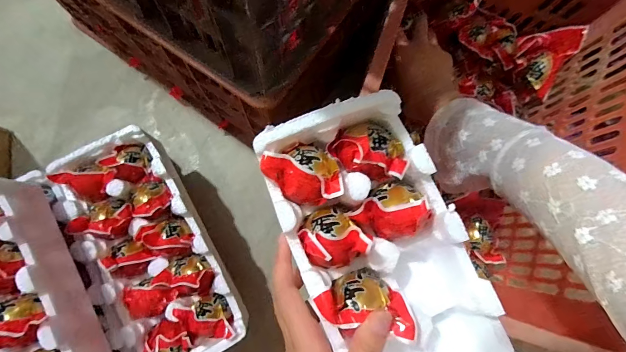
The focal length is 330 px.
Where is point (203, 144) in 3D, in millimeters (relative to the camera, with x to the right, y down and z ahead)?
(-188, -54, 562)

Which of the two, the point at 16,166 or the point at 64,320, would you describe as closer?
the point at 64,320

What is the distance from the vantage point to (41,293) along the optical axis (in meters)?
0.306

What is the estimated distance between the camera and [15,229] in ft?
1.005

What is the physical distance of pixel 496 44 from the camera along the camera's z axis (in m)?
0.515

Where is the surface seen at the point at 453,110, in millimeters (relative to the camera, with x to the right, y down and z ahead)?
(158, -74, 377)

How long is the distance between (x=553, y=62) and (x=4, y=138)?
2.904ft

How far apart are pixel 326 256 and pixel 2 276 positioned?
297 mm

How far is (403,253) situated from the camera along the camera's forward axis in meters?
0.299

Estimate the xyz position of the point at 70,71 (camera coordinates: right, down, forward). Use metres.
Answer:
(-0.429, -0.184, 0.576)

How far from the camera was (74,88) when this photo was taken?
0.571m

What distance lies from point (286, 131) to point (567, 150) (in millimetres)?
237

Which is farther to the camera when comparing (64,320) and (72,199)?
(72,199)

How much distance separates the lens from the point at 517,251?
0.496 m

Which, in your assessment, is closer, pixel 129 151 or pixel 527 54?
pixel 129 151

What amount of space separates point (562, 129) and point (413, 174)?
0.350m

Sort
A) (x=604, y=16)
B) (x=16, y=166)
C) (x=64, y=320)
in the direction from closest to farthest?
(x=64, y=320) → (x=604, y=16) → (x=16, y=166)

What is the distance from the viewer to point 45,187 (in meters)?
0.400

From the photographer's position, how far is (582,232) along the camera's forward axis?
9.80 inches

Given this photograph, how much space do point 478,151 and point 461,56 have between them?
294 millimetres

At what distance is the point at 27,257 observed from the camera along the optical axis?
31.3 centimetres

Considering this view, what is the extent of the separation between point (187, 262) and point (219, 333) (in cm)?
9.1

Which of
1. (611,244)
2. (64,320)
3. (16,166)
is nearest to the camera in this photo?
(611,244)
